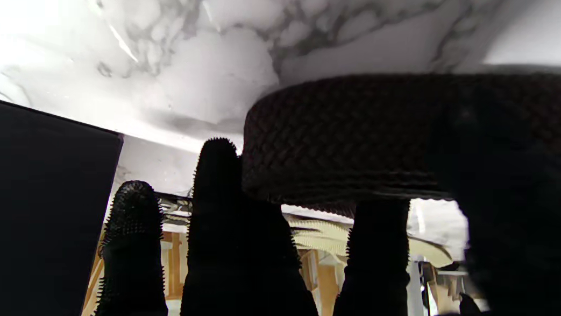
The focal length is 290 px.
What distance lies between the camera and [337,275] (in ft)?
3.658

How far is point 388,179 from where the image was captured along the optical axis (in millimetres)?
84

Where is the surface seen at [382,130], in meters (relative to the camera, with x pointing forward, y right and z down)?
(0.086, 0.030, -0.008)

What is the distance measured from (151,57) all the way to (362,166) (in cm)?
7.7

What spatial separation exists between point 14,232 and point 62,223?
0.016 m

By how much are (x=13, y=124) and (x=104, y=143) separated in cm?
3.5

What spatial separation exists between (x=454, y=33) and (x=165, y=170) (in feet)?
0.598

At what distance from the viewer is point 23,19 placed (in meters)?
0.084

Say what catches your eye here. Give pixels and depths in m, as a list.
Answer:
- roll [414, 132]: 0.084 m

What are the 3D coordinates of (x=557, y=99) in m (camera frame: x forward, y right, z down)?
(0.088, 0.083, -0.018)

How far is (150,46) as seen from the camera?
0.093 m

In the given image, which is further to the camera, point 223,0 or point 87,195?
point 87,195

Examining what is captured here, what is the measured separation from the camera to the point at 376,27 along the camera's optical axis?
0.084 metres

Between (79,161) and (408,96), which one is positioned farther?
(79,161)

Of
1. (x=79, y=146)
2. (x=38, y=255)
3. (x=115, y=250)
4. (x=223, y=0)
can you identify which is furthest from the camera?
(x=79, y=146)

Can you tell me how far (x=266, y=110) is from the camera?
110mm

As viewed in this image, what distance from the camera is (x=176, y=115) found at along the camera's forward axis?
0.133m

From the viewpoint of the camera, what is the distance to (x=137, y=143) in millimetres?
163
